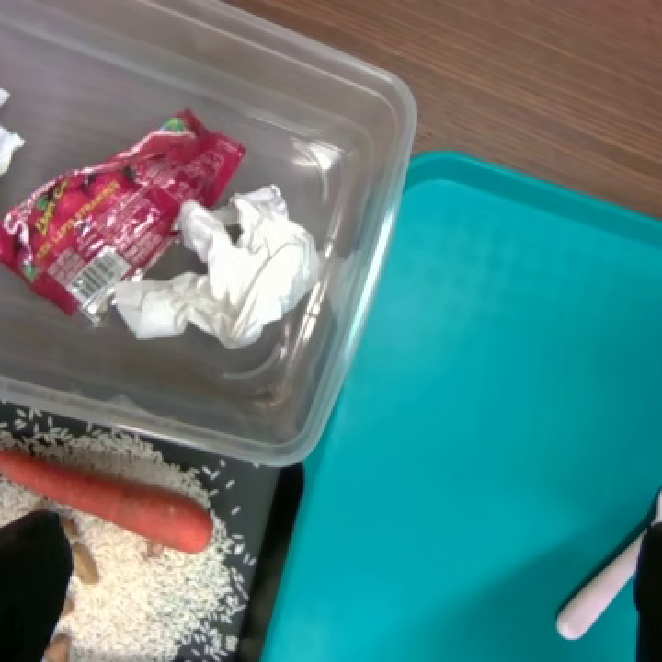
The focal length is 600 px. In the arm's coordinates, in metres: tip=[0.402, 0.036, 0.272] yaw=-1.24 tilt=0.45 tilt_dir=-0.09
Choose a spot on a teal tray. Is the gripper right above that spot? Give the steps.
Teal tray: at (576, 324)
Spot straight below the gripper: (266, 364)
Gap right in the picture: about 0.206 m
Gap up in the picture: about 0.025 m
Picture right, in the arm's axes = (cos(yaw), sin(yaw)) = (cos(-1.24), sin(-1.24)) = (0.325, -0.946)
Picture up, in the arm's axes = (-sin(yaw), cos(yaw)) = (0.946, 0.325)
Move = gap right * picture right + gap up * picture up = 0.206 * (0.325, -0.946) + 0.025 * (0.946, 0.325) = (0.091, -0.187) m
Goal = tip + move = (0.402, 0.036) + (0.091, -0.187) = (0.493, -0.151) m
Length of the move = sqrt(0.091^2 + (-0.187)^2) = 0.208 m
Lined up (within 0.02 m)? 0.208 >= 0.02, so no
